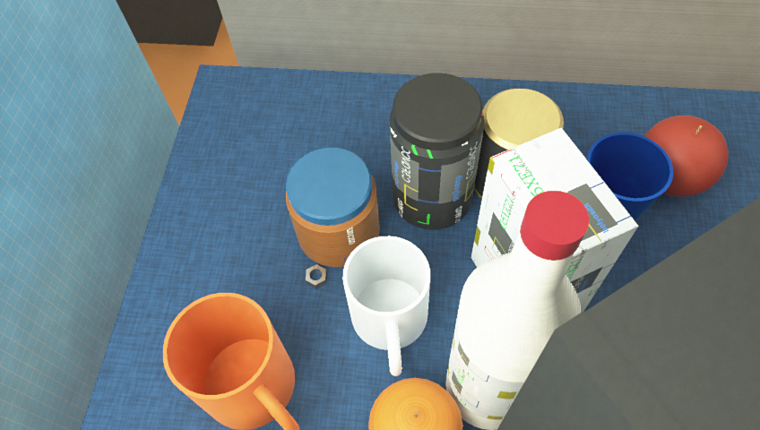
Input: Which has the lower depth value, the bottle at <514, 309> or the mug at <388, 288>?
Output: bottle
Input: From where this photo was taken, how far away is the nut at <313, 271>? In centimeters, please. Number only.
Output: 61.9
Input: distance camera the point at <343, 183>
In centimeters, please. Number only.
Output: 56.1
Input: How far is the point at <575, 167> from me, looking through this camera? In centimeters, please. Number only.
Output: 46.9
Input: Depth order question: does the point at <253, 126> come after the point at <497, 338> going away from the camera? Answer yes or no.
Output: Yes.
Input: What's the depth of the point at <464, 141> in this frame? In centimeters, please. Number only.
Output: 52.6
